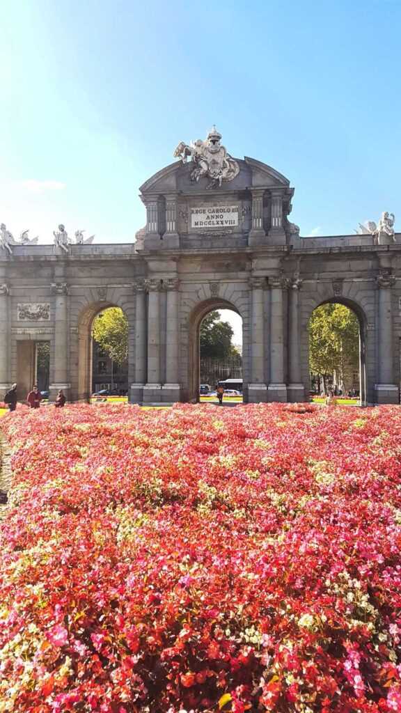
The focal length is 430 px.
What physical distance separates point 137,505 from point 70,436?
6.53 metres

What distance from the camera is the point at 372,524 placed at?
6.36 meters

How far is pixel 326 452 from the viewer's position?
10867 mm

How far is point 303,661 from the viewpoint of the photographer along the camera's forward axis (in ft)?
11.8

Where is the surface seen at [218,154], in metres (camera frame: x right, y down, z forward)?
(1.24, -14.08, 30.33)

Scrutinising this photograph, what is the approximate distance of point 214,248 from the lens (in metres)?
30.0

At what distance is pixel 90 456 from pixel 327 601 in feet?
25.3

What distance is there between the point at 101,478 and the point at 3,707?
546 centimetres

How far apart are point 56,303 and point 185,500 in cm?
2753

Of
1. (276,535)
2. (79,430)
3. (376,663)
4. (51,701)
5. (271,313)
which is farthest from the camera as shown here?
(271,313)

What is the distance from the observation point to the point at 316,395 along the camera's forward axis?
2724 inches

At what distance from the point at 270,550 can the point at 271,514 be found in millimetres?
1620

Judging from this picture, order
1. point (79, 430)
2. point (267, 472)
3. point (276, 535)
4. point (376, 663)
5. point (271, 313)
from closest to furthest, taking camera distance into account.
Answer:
point (376, 663)
point (276, 535)
point (267, 472)
point (79, 430)
point (271, 313)

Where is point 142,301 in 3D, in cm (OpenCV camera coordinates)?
(-423, -398, 3158)

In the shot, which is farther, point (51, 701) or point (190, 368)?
point (190, 368)

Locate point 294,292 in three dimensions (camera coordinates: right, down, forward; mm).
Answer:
(6581, -4444, 30281)

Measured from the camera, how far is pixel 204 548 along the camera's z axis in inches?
212

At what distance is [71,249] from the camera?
107ft

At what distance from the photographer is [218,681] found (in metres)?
3.53

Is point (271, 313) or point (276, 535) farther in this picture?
point (271, 313)

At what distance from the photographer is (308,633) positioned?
3838 millimetres

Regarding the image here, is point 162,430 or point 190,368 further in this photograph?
point 190,368

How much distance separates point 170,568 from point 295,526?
2.42 metres
